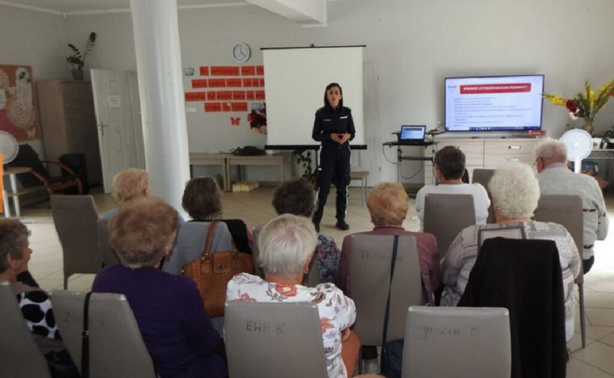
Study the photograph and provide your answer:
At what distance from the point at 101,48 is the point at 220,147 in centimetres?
270

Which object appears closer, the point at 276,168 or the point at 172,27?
the point at 172,27

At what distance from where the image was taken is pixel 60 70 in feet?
29.6

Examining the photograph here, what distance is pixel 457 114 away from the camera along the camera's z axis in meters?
7.57

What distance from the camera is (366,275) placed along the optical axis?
2.42 metres

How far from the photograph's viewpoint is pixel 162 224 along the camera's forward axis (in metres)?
1.96

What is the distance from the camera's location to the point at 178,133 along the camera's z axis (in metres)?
4.21

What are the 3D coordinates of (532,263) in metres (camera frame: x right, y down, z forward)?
(0.86, 0.28, 1.99)

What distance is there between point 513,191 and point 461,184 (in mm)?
1162

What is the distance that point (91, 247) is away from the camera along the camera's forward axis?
374 cm

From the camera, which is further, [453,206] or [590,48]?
[590,48]

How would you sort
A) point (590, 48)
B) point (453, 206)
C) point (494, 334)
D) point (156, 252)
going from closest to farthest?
point (494, 334)
point (156, 252)
point (453, 206)
point (590, 48)

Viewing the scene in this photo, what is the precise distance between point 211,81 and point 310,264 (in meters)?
6.93

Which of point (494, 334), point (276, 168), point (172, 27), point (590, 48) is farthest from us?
point (276, 168)

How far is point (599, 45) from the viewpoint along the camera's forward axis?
7156 mm

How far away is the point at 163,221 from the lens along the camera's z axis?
1.97 meters

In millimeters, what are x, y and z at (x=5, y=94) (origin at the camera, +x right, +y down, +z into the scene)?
(-4455, -1389, 7758)

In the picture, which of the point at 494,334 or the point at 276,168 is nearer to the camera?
the point at 494,334

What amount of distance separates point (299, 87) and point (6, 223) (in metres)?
5.88

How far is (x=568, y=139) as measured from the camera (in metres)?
5.18

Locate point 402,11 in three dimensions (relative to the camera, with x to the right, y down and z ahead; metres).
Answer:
(1.39, -2.60, 7.70)

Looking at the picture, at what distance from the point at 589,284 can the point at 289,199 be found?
2673 mm

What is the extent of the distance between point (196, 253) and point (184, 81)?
6699 millimetres
